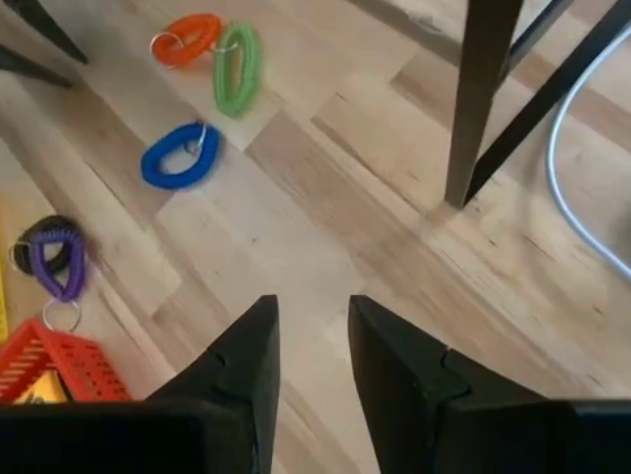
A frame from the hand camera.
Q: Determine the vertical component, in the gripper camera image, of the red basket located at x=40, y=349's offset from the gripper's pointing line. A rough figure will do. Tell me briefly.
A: Nudge it 10 cm down.
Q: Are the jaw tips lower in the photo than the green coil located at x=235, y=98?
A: Yes.
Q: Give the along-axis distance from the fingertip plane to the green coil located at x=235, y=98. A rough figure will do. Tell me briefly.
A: About 21 cm.
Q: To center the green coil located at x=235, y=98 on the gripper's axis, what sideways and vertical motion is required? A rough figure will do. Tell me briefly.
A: Move the gripper 4 cm to the left and 4 cm up.
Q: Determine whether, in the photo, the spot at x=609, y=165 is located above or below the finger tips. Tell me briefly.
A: In the photo, the spot at x=609, y=165 is above the finger tips.
